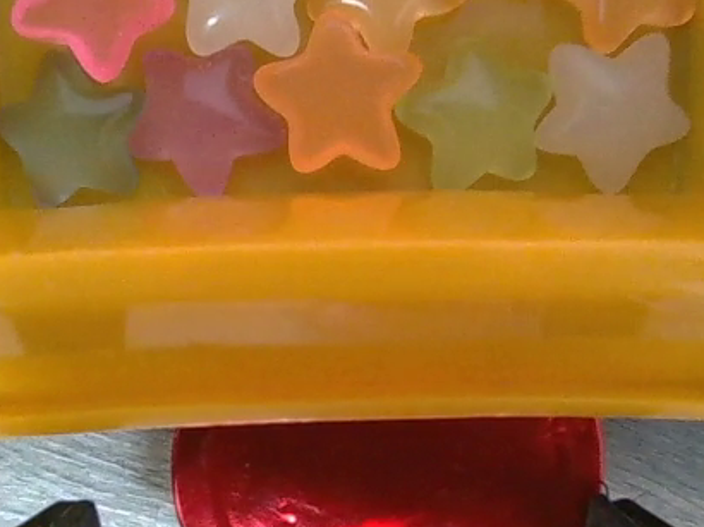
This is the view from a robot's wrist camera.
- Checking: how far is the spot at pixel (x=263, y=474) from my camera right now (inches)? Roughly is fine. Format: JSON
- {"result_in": 4}
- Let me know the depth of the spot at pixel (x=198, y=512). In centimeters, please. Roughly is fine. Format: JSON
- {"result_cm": 9}
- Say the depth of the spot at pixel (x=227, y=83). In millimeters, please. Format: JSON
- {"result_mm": 94}
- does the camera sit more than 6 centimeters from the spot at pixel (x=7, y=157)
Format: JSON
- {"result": true}
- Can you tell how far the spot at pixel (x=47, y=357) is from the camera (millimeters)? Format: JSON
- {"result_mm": 64}
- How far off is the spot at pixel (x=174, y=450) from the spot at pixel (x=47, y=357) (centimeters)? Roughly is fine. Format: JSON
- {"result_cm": 4}
